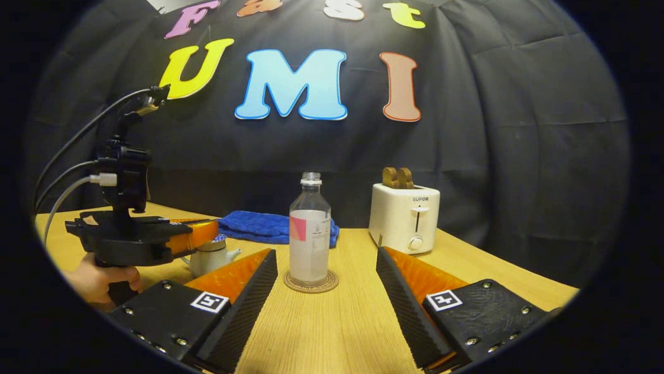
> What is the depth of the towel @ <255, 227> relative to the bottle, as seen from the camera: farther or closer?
farther
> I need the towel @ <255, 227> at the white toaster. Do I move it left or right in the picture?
right
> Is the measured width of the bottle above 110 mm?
No.
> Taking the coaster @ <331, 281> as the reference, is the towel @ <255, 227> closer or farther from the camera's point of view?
farther
